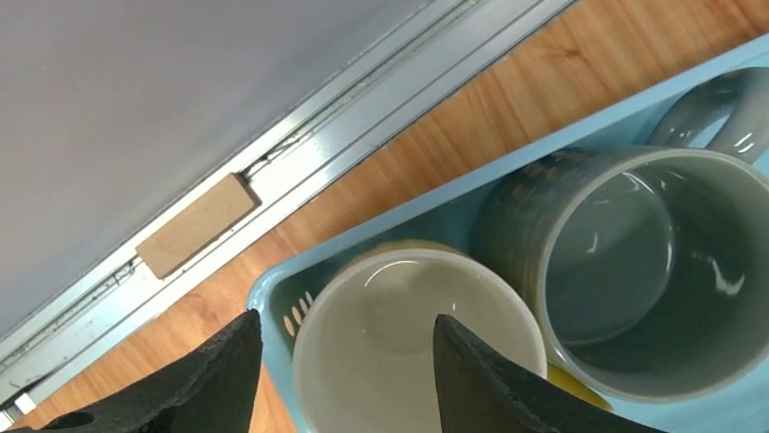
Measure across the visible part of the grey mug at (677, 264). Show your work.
True size ~ 8.9 cm
Edges: (623, 148), (731, 380)
Size in pixels = sqrt((731 - 623)**2 + (380 - 148)**2) = 256 px
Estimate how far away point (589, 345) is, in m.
0.253
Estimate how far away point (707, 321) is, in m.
0.204
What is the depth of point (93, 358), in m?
0.297
